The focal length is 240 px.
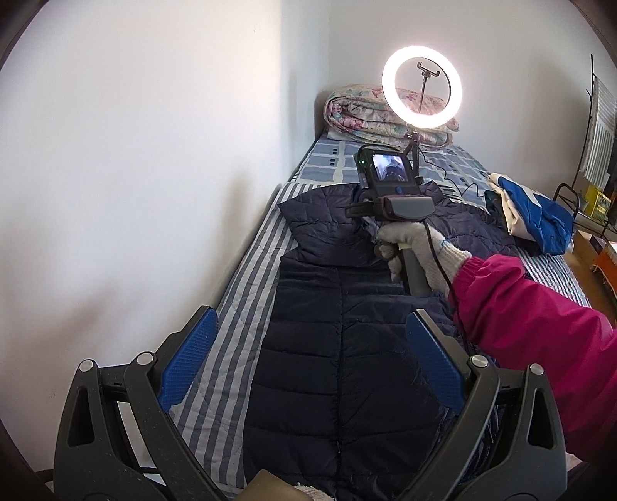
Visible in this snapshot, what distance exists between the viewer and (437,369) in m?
0.074

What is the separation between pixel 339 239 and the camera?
0.482 metres

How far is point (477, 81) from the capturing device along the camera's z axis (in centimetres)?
109.5

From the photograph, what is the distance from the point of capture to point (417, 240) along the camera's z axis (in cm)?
27.0

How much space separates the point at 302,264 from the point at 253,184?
233 millimetres

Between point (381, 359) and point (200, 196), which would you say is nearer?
point (381, 359)

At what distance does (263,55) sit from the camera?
16.41 inches

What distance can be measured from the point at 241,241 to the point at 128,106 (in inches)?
14.64

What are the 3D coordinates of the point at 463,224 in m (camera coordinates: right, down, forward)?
(0.396, -0.047, 0.515)

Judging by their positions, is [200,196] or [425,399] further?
[200,196]

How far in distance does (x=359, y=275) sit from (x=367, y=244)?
0.085m

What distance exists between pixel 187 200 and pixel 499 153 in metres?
2.137

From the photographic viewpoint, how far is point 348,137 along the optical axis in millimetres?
1206

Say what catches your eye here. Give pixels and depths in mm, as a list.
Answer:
- bed (247, 270): 427 mm

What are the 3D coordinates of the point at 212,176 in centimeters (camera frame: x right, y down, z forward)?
(-15.9, -11.0, 35.3)

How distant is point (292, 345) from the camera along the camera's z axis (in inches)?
12.12

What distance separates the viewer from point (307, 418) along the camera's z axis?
0.745 ft

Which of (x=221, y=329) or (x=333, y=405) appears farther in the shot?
(x=221, y=329)
